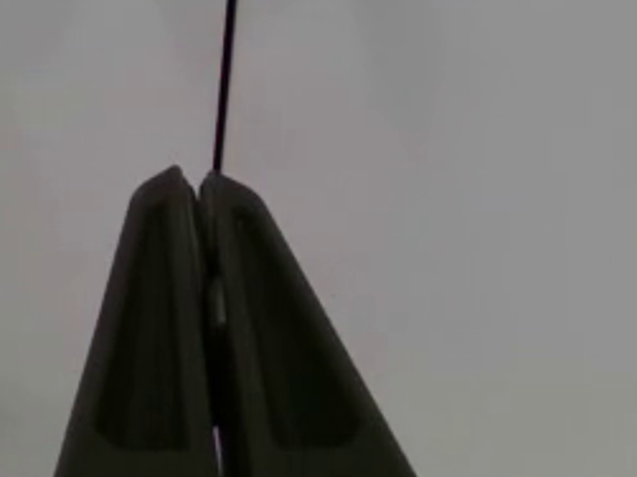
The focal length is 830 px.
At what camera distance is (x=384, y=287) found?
49.4 cm

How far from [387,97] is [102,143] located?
0.13m

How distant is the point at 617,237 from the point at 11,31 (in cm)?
33.2

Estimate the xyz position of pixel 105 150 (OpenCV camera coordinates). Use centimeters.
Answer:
(-10.2, -4.2, 38.2)

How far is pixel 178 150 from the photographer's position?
38.8cm

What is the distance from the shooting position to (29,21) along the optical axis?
31.8 centimetres

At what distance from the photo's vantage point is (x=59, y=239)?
428 millimetres

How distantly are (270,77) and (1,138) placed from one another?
129mm

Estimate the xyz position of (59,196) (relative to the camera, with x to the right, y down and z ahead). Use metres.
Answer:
(-0.132, -0.021, 0.403)

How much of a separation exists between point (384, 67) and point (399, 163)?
6.3cm

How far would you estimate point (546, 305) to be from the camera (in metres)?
0.52

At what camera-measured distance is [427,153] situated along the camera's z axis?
0.41 meters

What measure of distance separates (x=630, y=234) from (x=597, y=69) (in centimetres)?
12.9

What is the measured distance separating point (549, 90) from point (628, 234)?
5.04 inches

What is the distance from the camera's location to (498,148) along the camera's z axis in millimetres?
412

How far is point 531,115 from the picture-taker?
0.40 m

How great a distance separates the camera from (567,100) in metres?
0.39

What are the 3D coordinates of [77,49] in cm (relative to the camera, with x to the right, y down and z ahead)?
(-10.1, -8.0, 33.3)
